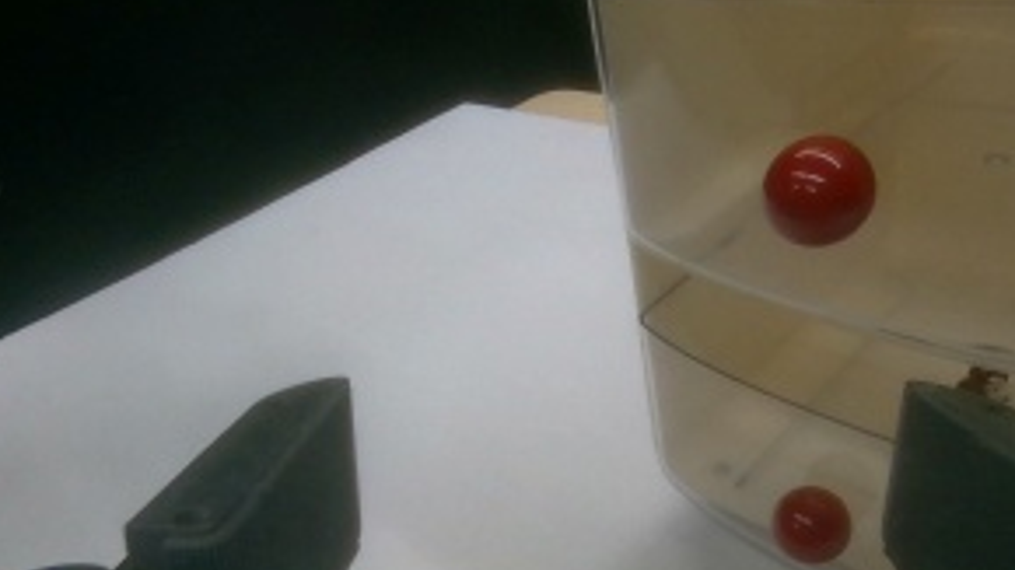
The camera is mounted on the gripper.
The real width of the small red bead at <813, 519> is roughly 16 mm.
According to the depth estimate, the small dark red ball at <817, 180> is 118 mm from the camera.
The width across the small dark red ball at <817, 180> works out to 16 mm.
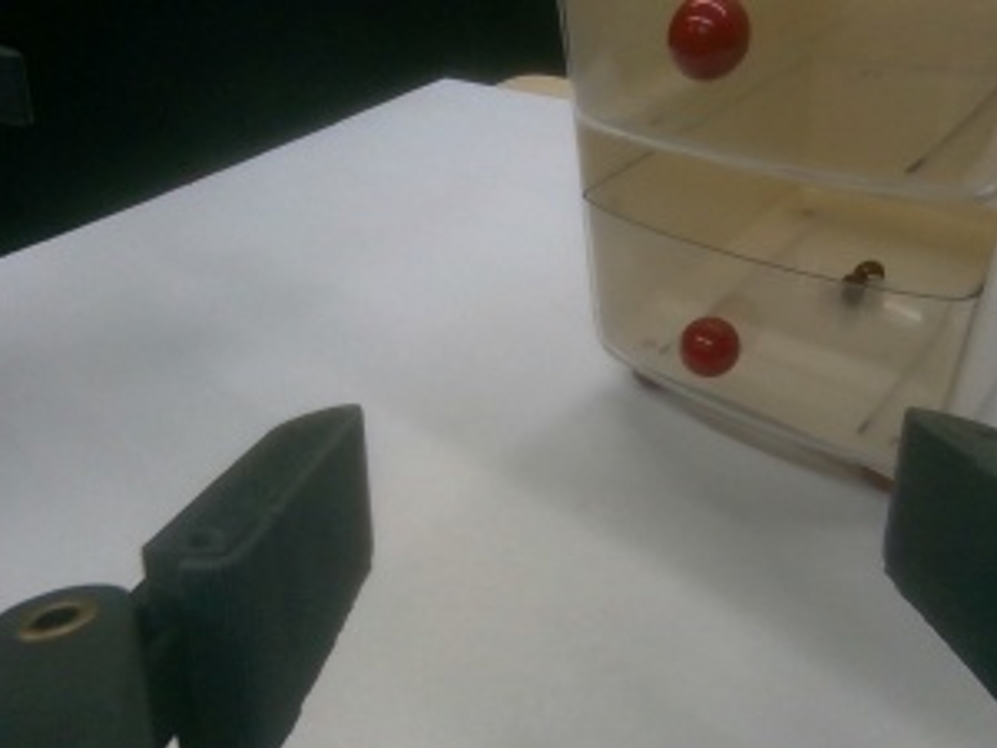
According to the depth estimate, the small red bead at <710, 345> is 202 mm from the camera.
